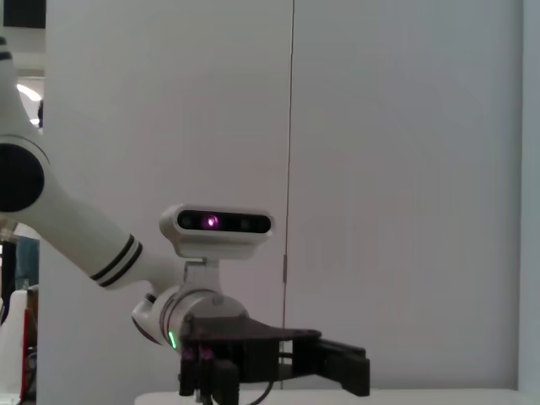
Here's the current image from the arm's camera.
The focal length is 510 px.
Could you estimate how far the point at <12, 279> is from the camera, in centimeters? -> ~211.4 centimeters
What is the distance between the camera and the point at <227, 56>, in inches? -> ~30.8 inches
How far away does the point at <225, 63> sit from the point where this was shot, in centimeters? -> ~78.3 centimeters
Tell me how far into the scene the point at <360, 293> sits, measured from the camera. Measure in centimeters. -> ~78.8 centimeters
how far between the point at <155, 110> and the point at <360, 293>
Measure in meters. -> ~0.419 meters
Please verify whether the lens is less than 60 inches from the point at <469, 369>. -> yes
